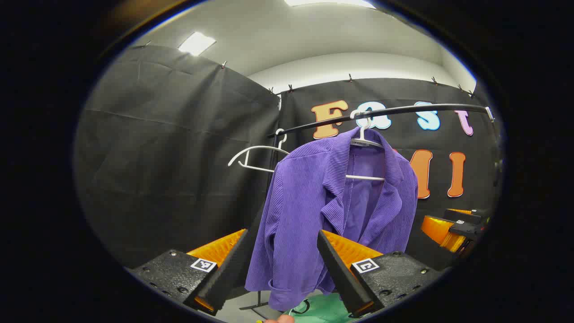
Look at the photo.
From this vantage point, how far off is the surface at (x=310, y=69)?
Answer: 173.6 cm
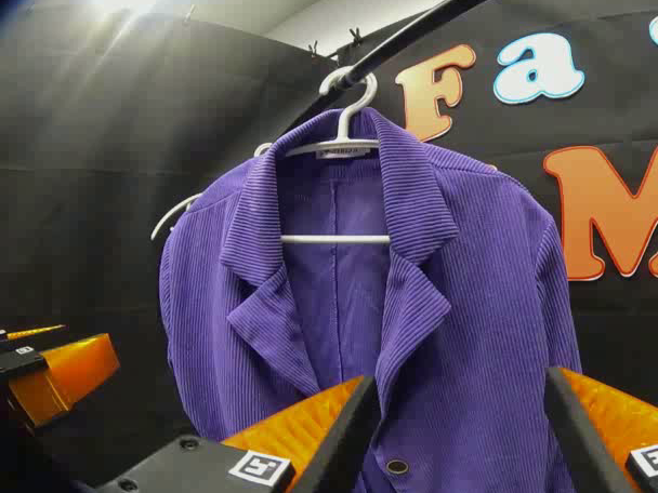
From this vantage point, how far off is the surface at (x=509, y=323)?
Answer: 24.2 cm
